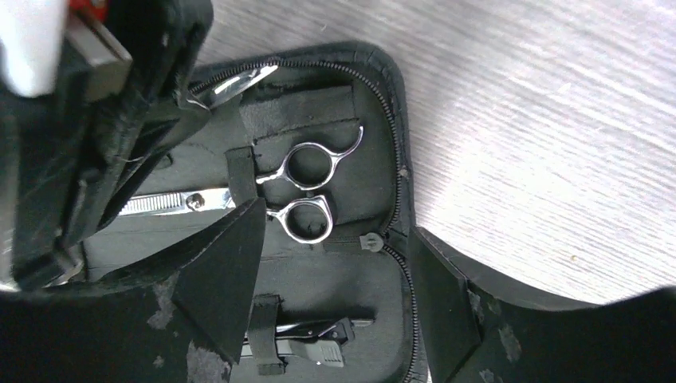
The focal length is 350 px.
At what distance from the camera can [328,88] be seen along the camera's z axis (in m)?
0.159

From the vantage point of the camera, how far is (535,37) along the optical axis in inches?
5.86

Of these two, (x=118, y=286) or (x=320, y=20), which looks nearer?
(x=118, y=286)

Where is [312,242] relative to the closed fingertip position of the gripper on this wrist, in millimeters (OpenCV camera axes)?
(-11, 10, 36)

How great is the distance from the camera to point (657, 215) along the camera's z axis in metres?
0.171

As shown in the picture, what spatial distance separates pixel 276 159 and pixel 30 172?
0.119 meters

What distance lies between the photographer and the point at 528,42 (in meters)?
0.150

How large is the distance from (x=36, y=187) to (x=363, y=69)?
0.126 meters

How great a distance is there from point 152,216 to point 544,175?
0.218 m

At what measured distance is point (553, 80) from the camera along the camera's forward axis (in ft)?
0.506

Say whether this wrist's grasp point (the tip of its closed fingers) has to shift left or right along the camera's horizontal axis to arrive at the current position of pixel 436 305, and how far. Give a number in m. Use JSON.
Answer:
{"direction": "right", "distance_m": 0.033}

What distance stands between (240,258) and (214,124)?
3.51 inches

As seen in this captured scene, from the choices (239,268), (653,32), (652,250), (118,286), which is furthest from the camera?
(652,250)

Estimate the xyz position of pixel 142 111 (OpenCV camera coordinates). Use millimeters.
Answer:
(-45, -19, 79)

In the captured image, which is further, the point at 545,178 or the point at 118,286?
the point at 545,178

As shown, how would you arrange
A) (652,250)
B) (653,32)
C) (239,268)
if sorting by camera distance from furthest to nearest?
(652,250)
(653,32)
(239,268)

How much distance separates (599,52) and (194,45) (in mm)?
165

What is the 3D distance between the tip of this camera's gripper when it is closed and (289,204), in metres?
0.042

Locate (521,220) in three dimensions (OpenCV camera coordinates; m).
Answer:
(0.096, 0.015, 0.181)

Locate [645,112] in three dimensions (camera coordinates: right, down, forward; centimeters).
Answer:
(13.8, -3.6, 15.5)

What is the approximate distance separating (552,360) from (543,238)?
0.150 m

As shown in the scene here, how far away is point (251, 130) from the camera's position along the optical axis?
0.171 m

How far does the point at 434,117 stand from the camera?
0.167 meters

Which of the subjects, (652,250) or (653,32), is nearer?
(653,32)

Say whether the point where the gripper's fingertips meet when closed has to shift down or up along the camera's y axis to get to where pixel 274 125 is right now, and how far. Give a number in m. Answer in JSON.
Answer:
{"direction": "up", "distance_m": 0.050}

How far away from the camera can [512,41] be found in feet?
0.494

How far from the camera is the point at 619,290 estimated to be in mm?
188
